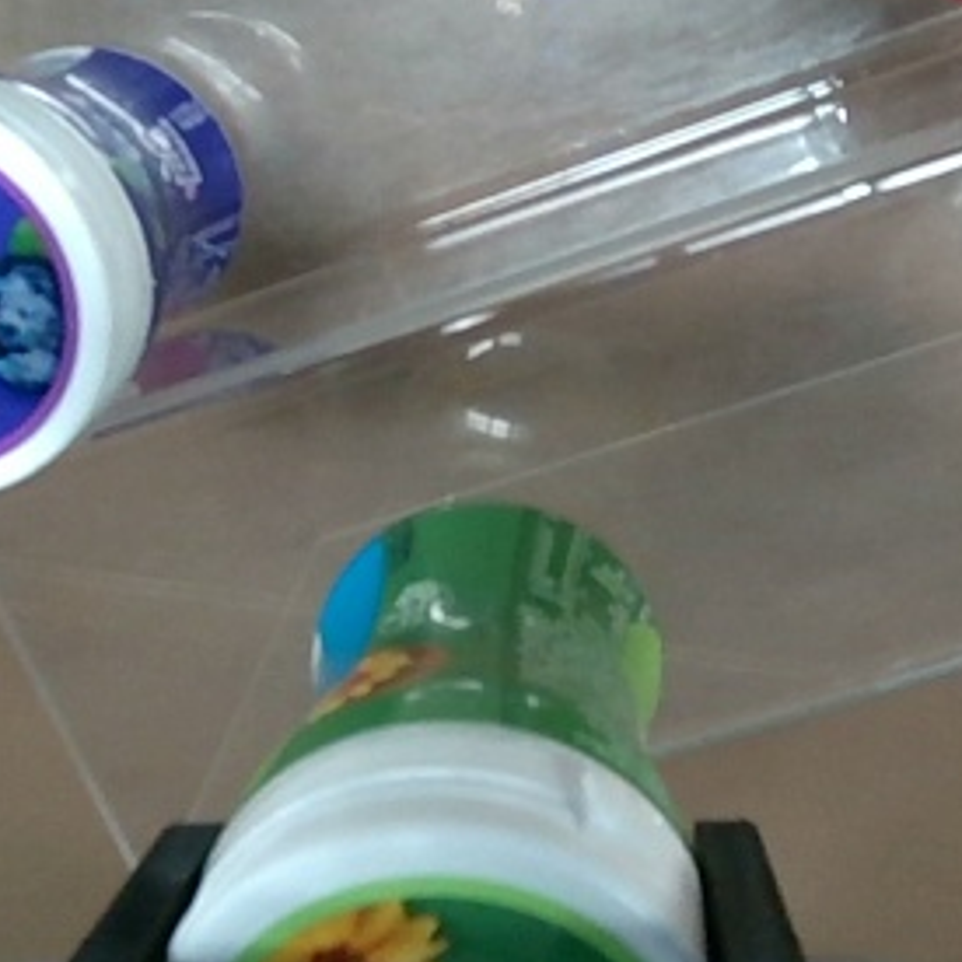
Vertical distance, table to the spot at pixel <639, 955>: 9.2 inches
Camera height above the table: 13.1 inches
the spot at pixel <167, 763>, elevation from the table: 0.0 inches
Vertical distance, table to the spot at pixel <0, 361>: 6.7 inches
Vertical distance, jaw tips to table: 7.9 inches
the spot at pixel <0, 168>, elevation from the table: 6.7 inches
